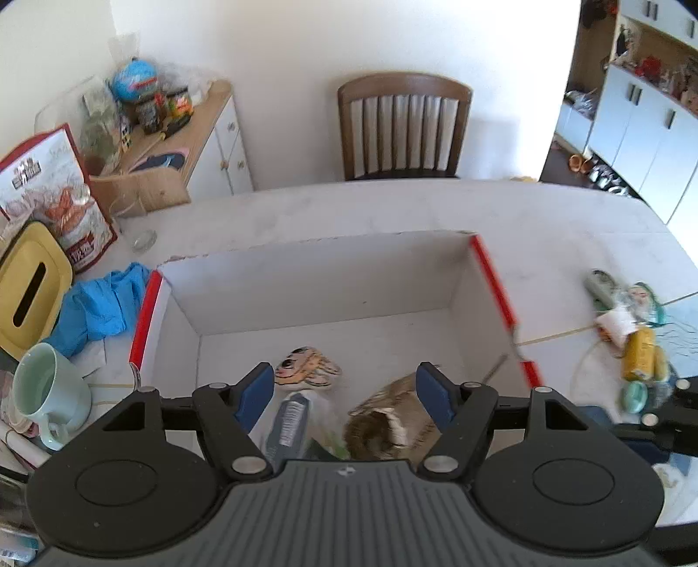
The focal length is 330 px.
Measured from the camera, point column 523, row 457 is 5.6 centimeters away.
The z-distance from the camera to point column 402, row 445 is 21.7 centimeters.
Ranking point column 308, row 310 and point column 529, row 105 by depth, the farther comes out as point column 529, row 105.
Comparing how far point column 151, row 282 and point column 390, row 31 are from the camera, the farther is point column 390, row 31.
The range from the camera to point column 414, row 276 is 29.5 centimeters.
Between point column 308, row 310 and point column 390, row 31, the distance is 97.0 centimeters.
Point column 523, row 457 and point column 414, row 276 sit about 24.5 centimeters from each other.
